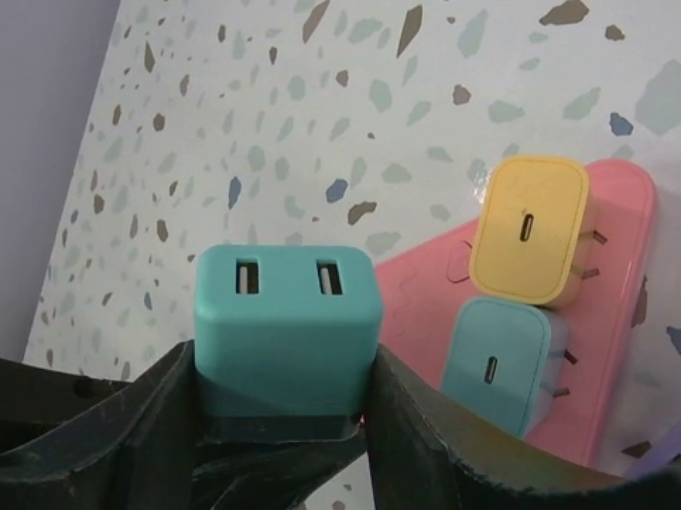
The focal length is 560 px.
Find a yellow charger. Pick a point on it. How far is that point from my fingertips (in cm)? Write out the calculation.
Where the fingertips would meet: pixel (282, 356), depth ≈ 14.9 cm
Yellow charger: pixel (536, 225), depth ≈ 15.8 cm
Forward = object depth − fingertip depth = 15.8 − 14.9 = 0.9 cm
Right of the fingertips ≈ 7.2 cm
Down from the fingertips ≈ -3.6 cm
Total distance = √(forward² + right² + down²) = √(0.9² + 7.2² + (-3.6)²) = 8.1 cm
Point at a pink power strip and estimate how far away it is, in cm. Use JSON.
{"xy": [425, 287], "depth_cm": 21.7}
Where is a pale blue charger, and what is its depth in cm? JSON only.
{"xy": [507, 345], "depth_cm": 16.0}
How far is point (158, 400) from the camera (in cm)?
10.3
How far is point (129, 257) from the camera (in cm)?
45.7
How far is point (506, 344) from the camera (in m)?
0.160
